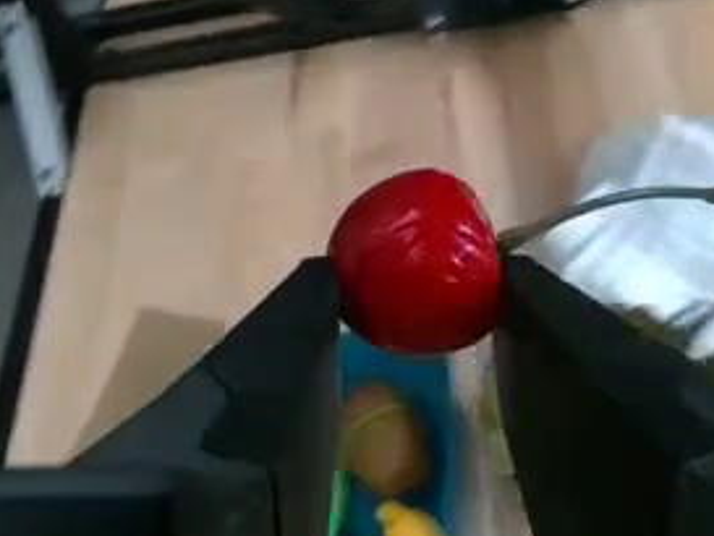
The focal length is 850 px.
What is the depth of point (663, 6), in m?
0.63
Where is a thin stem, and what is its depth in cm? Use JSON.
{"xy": [710, 194], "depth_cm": 50.6}
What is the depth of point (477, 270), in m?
0.10
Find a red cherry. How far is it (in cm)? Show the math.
Position in the image: (414, 239)
Edges: (399, 176), (436, 355)
Size in pixels = √((436 - 399)² + (355 - 176)²) = 183 px
Real size ≈ 2.2 cm
Depth = focal length · real size / size in pixels = 850 · 2.2 / 183 = 10.2 cm
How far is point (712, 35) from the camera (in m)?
0.60
